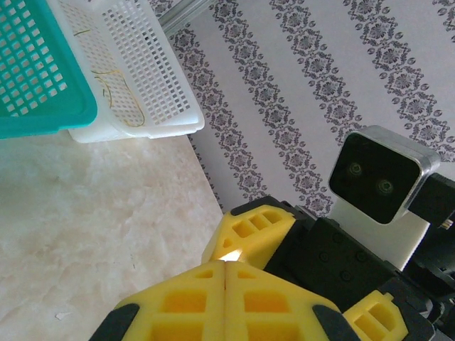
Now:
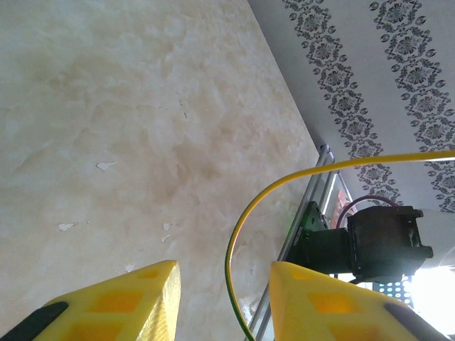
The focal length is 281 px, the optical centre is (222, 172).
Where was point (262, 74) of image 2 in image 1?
[207, 222]
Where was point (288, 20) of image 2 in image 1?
[232, 177]
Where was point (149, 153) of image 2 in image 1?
[99, 301]
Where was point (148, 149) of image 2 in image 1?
[99, 298]
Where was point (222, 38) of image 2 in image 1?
[174, 198]
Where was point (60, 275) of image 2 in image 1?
out of view
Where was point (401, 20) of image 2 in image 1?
[311, 187]
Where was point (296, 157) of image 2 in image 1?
hidden
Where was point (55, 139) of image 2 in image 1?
[30, 297]
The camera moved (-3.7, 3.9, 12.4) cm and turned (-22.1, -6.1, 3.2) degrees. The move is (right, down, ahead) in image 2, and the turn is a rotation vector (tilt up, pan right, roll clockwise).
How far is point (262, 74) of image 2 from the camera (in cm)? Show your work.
Same point in image 1: (207, 222)
Lens distortion: small
With the camera's turn undone = (207, 222) rotated by (22.1, 6.1, -3.2) degrees = (237, 112)
Parallax in y = 112 - 74 = 38 px
Pixels from centre = 112 - 172 = -60 px
Depth = (focal length * move down - pixels from centre * move ahead) / parallax = (281 * 3.9 - (-60) * 12.4) / 38 = (1095.9 - (-744)) / 38 = 1839.9 / 38 = 48.4 cm
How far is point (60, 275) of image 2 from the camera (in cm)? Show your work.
Same point in image 1: out of view, so can't triangulate
Depth: about 16.9 cm
